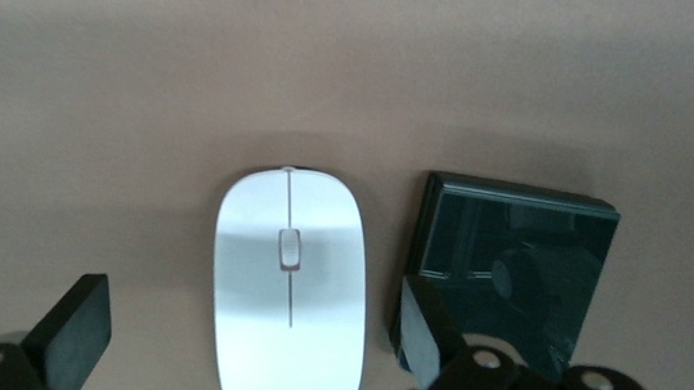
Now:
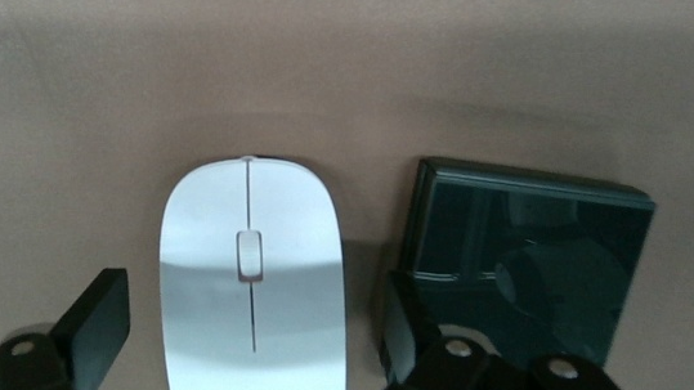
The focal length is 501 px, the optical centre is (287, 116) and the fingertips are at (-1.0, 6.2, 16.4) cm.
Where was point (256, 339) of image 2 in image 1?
[293, 316]
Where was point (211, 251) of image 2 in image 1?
[259, 245]
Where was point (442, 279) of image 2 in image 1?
[439, 277]
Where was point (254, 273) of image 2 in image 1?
[293, 263]
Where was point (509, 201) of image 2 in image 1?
[501, 210]
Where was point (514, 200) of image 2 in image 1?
[508, 209]
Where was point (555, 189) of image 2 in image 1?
[540, 201]
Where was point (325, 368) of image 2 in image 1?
[347, 342]
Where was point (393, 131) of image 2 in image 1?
[408, 149]
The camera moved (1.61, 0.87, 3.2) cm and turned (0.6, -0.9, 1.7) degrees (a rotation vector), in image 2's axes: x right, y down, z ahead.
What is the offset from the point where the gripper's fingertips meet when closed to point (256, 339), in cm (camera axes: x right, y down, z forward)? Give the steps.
Same point in image 1: (293, 316)
Lens distortion: small
Corrected for the turn = (293, 316) rotated by (-0.6, 0.9, -1.7) degrees = (307, 322)
Disparity in x = 307 - 256 = 51 px
Pixels from centre = 307 - 287 = 20 px
Depth = (focal length * move right - pixels from centre * move ahead) / disparity = (501 * 1.61 - 20 * 3.2) / 51 = (806.61 - 64) / 51 = 742.61 / 51 = 14.6 cm
Right of the camera = (x - centre x) * depth / focal length = (256 - 287) * 14.6 / 501 = -0.9 cm
Down from the camera = (y - centre y) * depth / focal length = (339 - 116) * 14.6 / 501 = 6.5 cm
From the fingertips = (right, down, depth) - fingertips = (-0.9, 6.5, 14.6) - (-1.0, 6.2, 16.4) = (0.1, 0.3, -1.8) cm
Between the fingers? yes
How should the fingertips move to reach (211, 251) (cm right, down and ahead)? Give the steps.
Same point in image 1: (259, 245)
Lens distortion: small
Corrected for the turn = (259, 245) rotated by (-0.6, 0.9, -1.7) degrees = (271, 251)
Disparity in x = 271 - 211 = 60 px
Pixels from centre = 271 - 287 = -16 px
Depth = (focal length * move right - pixels from centre * move ahead) / disparity = (501 * 1.61 - (-16) * 3.2) / 60 = (806.61 - (-51.2)) / 60 = 857.81 / 60 = 14.3 cm
Right of the camera = (x - centre x) * depth / focal length = (211 - 287) * 14.3 / 501 = -2.2 cm
Down from the camera = (y - centre y) * depth / focal length = (251 - 116) * 14.3 / 501 = 3.9 cm
From the fingertips = (right, down, depth) - fingertips = (-2.2, 3.9, 14.3) - (-1.0, 6.2, 16.4) = (-1.2, -2.3, -2.1) cm
Between the fingers? no
